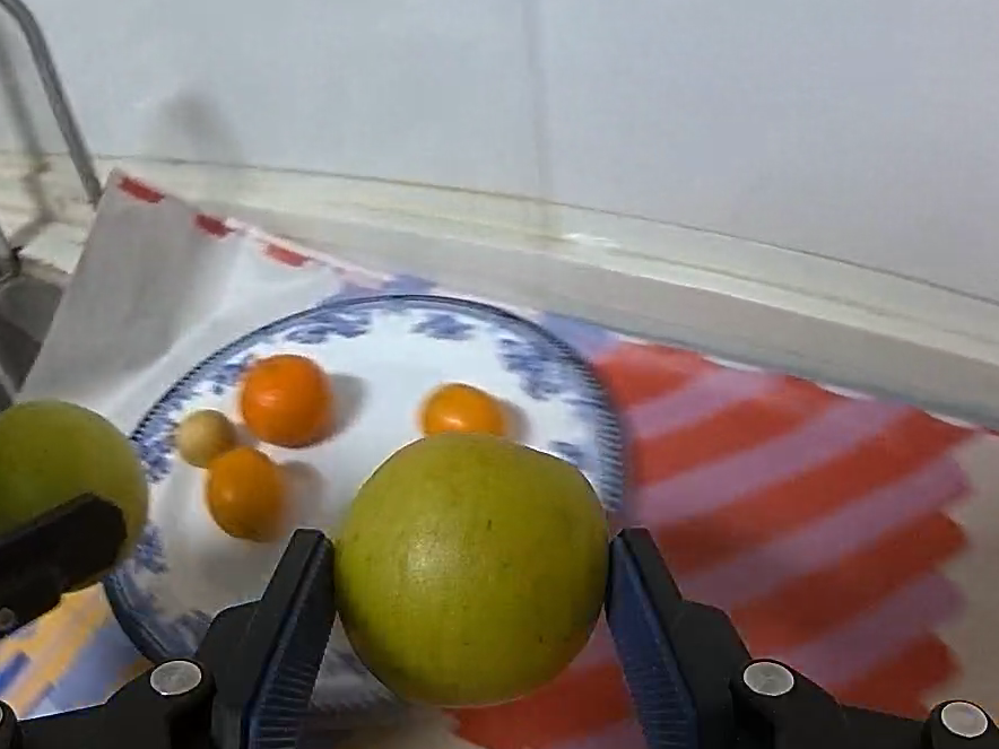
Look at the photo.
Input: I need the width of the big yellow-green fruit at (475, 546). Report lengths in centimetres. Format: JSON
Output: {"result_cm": 4.5}
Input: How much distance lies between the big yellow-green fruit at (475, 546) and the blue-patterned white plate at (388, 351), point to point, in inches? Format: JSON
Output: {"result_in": 9.2}
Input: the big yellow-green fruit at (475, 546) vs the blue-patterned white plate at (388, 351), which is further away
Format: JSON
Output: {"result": "blue-patterned white plate"}
